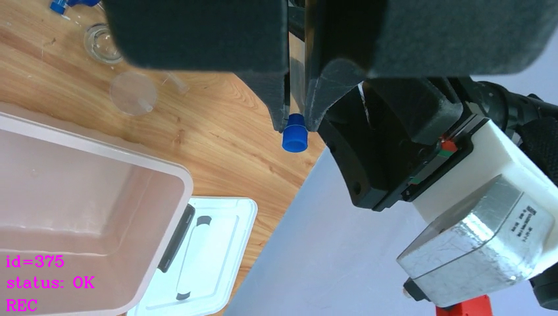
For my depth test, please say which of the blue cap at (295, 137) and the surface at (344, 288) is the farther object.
surface at (344, 288)
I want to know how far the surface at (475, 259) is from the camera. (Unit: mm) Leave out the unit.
98
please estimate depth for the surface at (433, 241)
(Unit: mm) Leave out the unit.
106
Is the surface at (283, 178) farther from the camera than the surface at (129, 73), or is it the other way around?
surface at (283, 178)
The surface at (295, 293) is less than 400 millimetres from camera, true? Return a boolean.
False
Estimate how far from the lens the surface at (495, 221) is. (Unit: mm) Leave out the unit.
102
